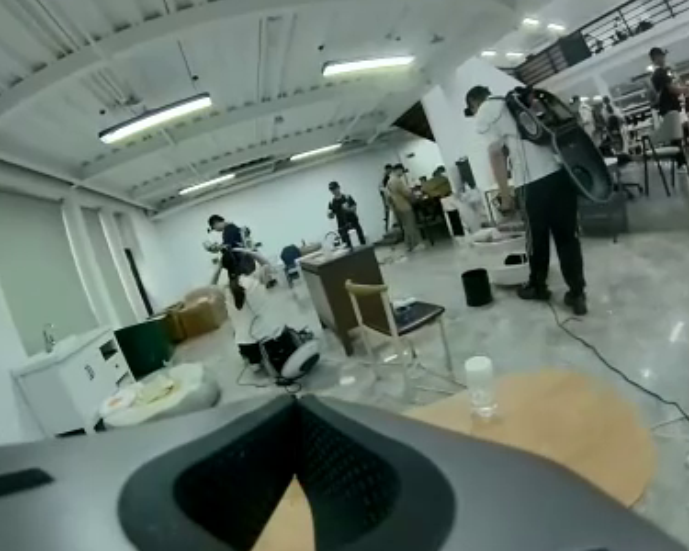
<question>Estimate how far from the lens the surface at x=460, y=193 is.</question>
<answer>402 cm</answer>
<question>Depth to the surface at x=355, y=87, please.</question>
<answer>351 cm</answer>
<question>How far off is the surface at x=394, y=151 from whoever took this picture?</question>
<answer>456 cm</answer>
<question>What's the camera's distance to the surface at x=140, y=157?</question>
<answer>281 cm</answer>
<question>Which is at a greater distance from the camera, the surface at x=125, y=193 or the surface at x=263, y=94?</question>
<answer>The surface at x=125, y=193</answer>
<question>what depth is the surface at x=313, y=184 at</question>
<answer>445 cm</answer>
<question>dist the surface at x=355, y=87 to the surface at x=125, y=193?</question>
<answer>415 cm</answer>
